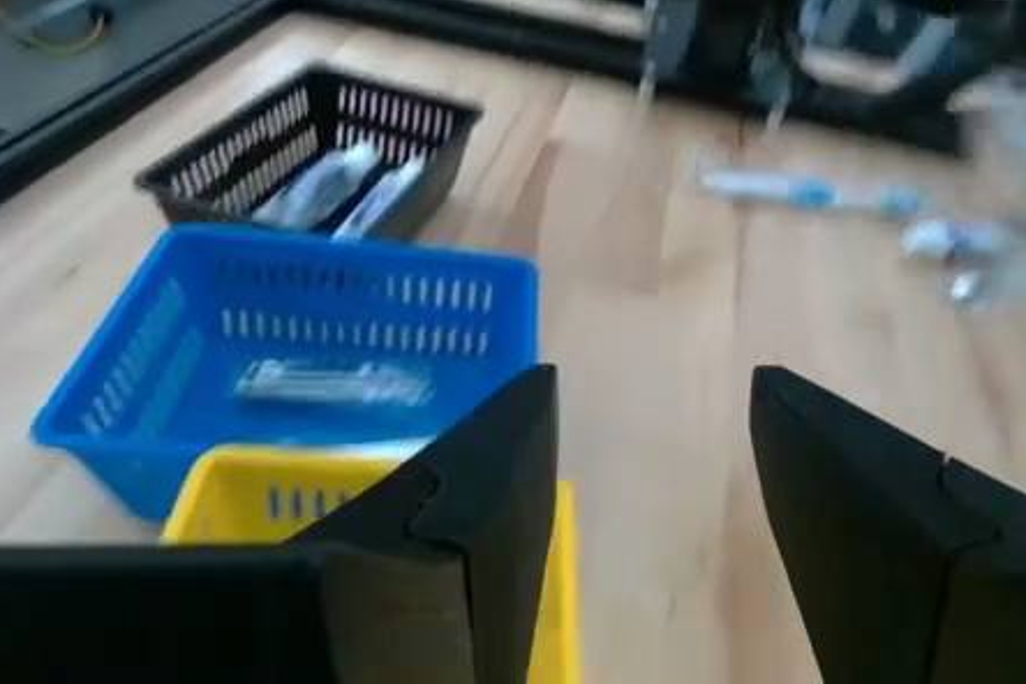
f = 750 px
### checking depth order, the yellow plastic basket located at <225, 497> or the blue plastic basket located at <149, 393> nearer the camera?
The yellow plastic basket, it seems.

